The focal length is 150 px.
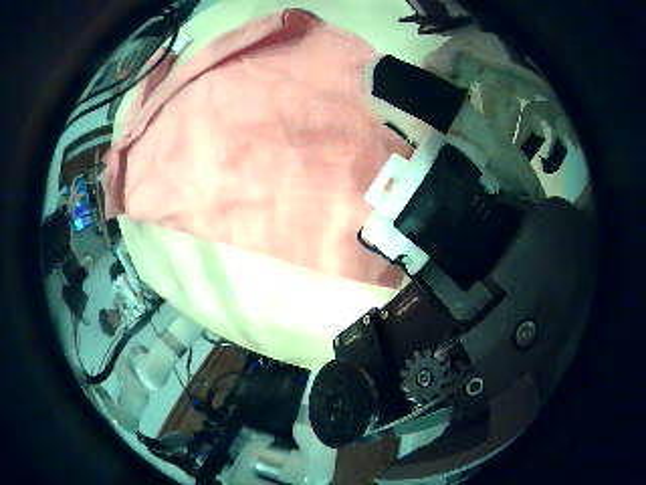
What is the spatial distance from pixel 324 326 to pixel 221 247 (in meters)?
0.159

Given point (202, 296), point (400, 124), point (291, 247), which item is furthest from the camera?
point (202, 296)

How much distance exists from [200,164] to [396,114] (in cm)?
18.1

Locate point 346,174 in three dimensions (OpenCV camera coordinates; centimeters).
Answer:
(2.0, -4.5, 10.2)

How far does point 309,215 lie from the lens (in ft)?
0.396

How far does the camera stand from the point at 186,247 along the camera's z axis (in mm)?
183

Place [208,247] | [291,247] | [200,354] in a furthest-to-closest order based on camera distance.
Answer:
[200,354] → [208,247] → [291,247]

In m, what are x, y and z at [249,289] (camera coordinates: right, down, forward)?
(-0.088, 0.067, 0.180)

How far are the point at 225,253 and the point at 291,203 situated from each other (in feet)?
0.362

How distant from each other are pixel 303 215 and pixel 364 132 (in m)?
0.076

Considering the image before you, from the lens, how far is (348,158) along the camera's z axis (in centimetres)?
9.7

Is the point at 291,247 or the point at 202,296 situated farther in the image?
the point at 202,296

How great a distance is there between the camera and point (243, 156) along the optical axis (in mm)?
112

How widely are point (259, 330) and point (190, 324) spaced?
0.333 meters

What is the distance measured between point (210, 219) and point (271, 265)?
87 millimetres

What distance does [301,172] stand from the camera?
0.108 metres

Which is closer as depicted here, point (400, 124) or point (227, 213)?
point (400, 124)

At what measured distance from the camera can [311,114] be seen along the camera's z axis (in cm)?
8.8

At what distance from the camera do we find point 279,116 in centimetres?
9.3

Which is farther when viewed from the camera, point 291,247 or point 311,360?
point 311,360

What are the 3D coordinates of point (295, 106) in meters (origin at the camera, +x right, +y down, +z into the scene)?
(-0.016, -0.096, 0.087)

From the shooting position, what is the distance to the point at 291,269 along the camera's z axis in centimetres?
14.8

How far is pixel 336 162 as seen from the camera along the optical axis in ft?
0.328
